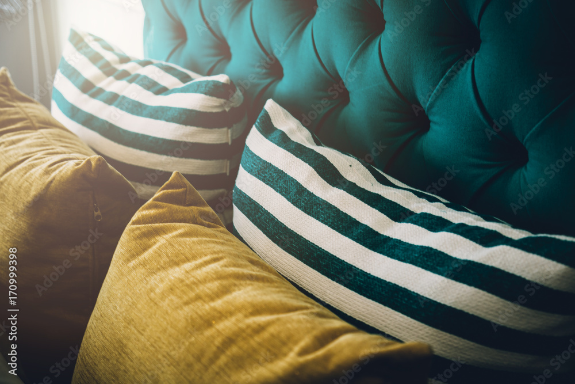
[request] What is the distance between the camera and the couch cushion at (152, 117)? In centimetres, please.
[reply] Roughly 71.2 cm from the viewpoint.
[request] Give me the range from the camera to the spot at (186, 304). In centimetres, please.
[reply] The depth is 39.8 cm.
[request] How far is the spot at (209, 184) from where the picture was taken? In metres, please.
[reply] 0.733 m, roughly.
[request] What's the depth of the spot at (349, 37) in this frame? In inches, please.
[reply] 23.7 in from the camera.
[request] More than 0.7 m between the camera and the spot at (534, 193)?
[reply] no
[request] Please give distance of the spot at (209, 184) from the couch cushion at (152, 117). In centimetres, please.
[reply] It comes to 15.8 cm.
